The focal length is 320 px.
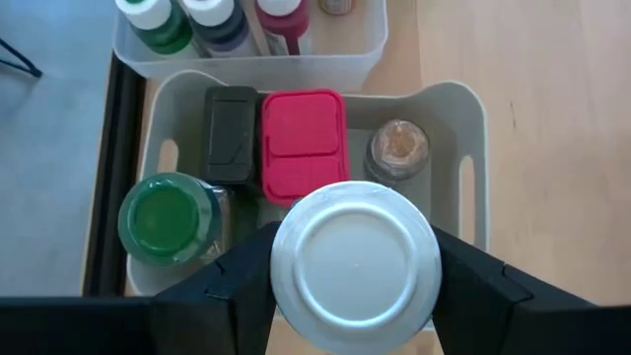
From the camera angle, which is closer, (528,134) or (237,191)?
(237,191)

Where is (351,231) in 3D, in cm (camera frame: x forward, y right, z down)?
(8.3, 0.9, 1.3)

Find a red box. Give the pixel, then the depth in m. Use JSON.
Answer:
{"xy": [303, 133], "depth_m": 0.178}

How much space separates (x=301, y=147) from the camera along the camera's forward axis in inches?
6.94

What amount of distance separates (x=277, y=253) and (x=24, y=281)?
57.63 inches

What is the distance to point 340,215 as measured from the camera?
0.084 meters

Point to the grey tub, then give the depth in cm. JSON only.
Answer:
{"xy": [472, 139], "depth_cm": 18.7}

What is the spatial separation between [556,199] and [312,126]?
20.7 cm

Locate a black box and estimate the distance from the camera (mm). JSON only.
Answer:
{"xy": [229, 133], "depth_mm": 179}

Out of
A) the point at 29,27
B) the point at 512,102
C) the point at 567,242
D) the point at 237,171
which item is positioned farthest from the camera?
the point at 29,27

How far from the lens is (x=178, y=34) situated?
204mm

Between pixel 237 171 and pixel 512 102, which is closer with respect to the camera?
pixel 237 171

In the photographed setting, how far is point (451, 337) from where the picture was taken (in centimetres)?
8.1

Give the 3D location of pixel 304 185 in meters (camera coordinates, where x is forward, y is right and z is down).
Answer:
(0.173, -0.008, 0.003)

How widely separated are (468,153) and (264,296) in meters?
0.159

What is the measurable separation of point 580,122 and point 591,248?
0.100 metres

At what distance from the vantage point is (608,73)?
0.860 feet

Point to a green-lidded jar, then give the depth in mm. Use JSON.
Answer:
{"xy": [169, 217], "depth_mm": 145}

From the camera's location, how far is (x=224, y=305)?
0.187ft

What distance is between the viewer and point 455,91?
18.6 cm

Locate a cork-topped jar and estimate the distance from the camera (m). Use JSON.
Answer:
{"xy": [396, 152], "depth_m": 0.200}

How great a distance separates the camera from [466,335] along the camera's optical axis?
7.4 centimetres

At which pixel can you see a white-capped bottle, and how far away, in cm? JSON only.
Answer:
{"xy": [355, 258], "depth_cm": 8.2}
